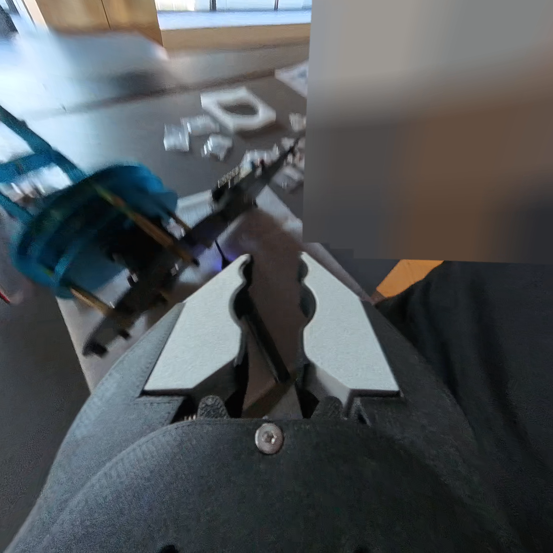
Question: Depth reading at the point at column 486, row 319?
1: 4.3 inches
2: 2.4 inches
3: 7.7 inches
4: 1.3 inches
Answer: 3

Question: how far between the point at column 38, row 105 and the point at column 8, row 443
1: 35.9 inches
2: 62.6 inches
3: 20.6 inches
4: 11.8 inches
Answer: 3

Question: How much further away from here is the point at column 38, row 105 than the point at column 47, row 383?
1: 7.7 inches
2: 4.0 inches
Answer: 1

Question: How much larger is the depth of the point at column 58, row 77 than that of the point at column 33, row 365?
1: 51.3 inches
2: 9.7 inches
3: 16.9 inches
4: 29.4 inches
Answer: 2

Question: I want to know how far the point at column 8, row 443 is from the camera.
1: 31.3 inches
2: 7.3 inches
3: 15.1 inches
Answer: 2

Question: Quick check: how far is the point at column 47, row 383 from the point at column 486, row 319?
1: 30.2 inches
2: 15.3 inches
Answer: 2

